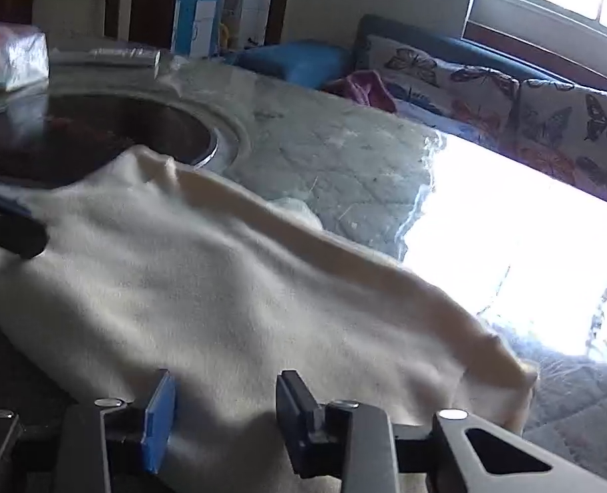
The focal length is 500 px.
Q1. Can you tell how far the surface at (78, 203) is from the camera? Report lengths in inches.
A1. 10

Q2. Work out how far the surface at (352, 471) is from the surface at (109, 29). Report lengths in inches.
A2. 106

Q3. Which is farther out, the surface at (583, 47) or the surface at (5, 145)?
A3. surface at (583, 47)

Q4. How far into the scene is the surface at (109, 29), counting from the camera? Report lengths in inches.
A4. 89

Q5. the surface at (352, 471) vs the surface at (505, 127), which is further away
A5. surface at (505, 127)

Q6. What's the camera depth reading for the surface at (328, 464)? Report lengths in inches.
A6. 4

